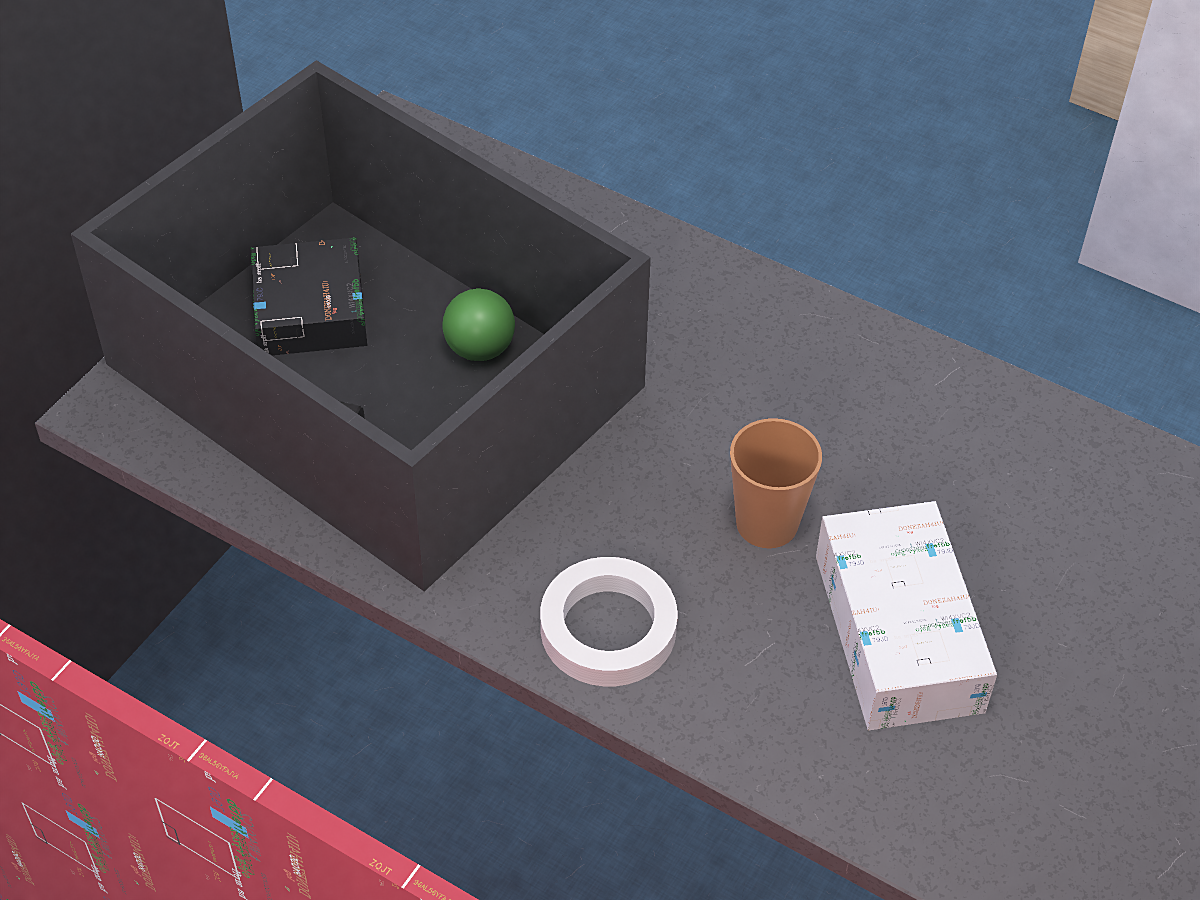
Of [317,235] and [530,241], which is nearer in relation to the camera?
[530,241]

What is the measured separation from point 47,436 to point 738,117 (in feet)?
5.62

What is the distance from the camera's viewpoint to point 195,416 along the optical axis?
1775mm

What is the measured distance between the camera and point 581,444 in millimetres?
1783

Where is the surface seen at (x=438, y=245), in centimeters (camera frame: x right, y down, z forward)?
(-15.4, -19.5, 189.2)

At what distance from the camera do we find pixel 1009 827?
5.079ft

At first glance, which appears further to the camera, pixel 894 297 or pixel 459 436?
pixel 894 297

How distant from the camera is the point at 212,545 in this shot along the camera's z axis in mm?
2647

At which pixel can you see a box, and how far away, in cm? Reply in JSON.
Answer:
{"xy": [308, 296], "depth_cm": 183.8}

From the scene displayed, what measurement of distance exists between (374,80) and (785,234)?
2.470 ft

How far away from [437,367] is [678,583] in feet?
1.06

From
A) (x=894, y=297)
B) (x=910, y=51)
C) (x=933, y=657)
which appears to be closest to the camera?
(x=933, y=657)

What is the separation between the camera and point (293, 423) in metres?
1.65

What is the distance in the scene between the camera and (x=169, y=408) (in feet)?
5.92

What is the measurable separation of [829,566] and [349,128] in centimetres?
62.2

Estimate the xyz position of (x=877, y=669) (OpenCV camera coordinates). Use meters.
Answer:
(0.220, 0.174, 1.568)

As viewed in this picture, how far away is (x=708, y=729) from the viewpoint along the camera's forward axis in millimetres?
1600

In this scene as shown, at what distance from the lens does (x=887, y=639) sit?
1.59 m
